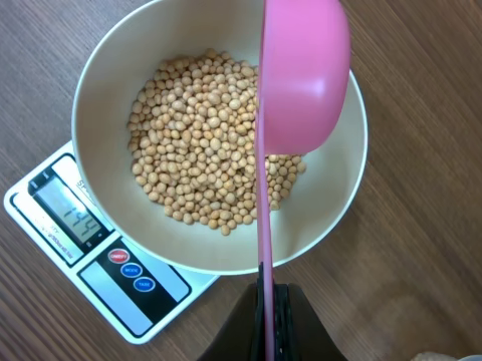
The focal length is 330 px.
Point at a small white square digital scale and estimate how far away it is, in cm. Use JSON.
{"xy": [140, 290], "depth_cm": 24.3}
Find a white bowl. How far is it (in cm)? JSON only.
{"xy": [169, 29], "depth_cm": 20.5}
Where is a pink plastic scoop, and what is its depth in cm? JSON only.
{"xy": [304, 55], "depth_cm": 10.1}
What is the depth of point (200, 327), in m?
0.265
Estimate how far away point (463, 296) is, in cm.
31.8
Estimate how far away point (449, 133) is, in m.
0.335
